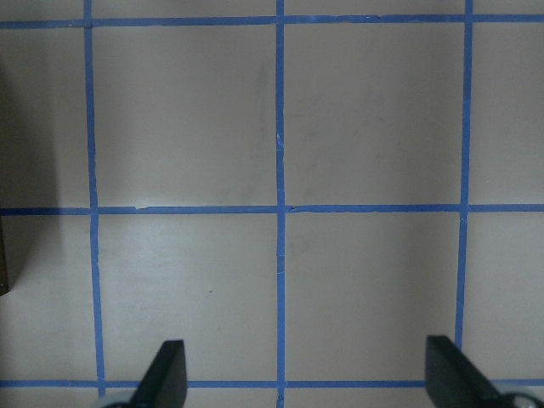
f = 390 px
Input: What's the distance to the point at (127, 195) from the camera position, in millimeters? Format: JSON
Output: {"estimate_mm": 514}
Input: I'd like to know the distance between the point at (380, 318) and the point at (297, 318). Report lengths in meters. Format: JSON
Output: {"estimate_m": 0.110}
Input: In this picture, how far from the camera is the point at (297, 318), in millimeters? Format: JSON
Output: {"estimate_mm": 526}
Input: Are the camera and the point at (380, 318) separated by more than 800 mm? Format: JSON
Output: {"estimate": false}
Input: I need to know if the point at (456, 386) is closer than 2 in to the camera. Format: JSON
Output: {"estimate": false}
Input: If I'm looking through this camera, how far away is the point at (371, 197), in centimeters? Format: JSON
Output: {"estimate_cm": 51.2}
